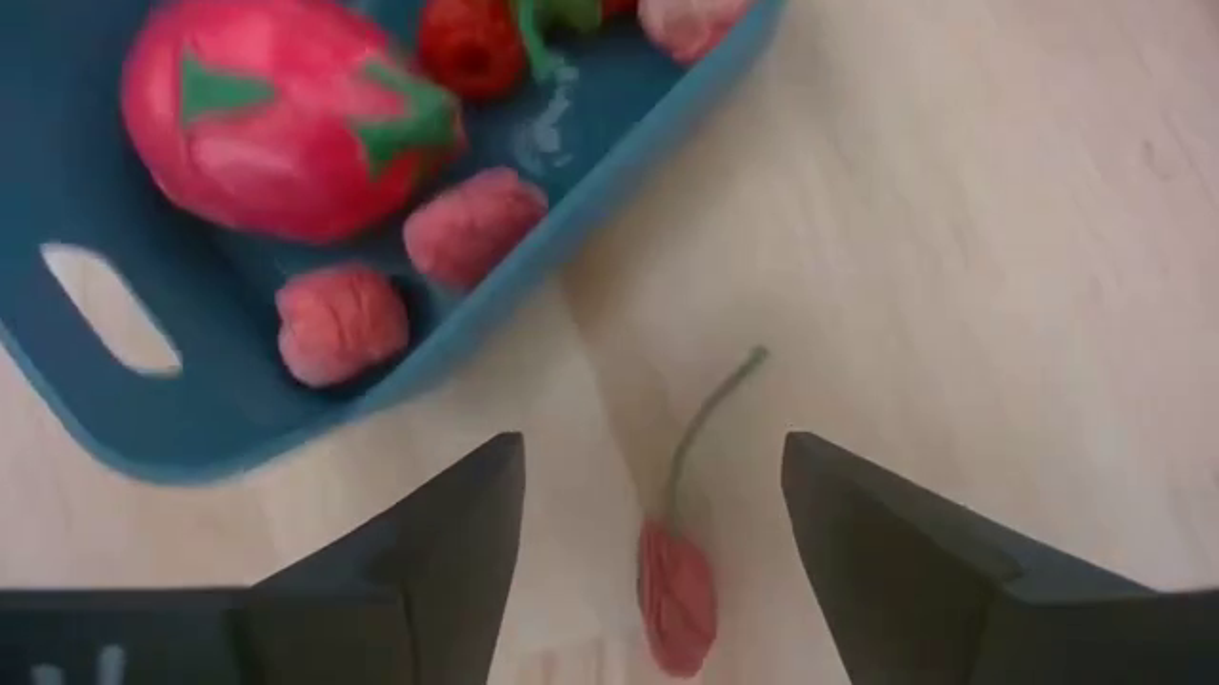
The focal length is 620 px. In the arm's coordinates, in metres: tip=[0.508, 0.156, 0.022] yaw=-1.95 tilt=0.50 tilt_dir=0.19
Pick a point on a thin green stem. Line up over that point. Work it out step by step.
Thin green stem: at (679, 459)
Spot straight below the gripper: (687, 439)
Error right in the image ≈ -0.003 m
Error up in the image ≈ -0.004 m
Image right, in the arm's axes = (cos(yaw), sin(yaw)) = (cos(-1.95), sin(-1.95)) = (-0.370, -0.929)
Image up, in the arm's axes = (-sin(yaw), cos(yaw)) = (0.929, -0.370)
Move = error right × image right + error up × image up = -0.003 × (-0.370, -0.929) + (-0.004) × (0.929, -0.370) = (-0.003, 0.004) m
Goal = tip + move = (0.508, 0.156) + (-0.003, 0.004) = (0.505, 0.160) m
Length of the move = √((-0.003)² + 0.004²) = 0.005 m
Lined up before the move (within 0.02 m)? 0.005 < 0.02, so yes
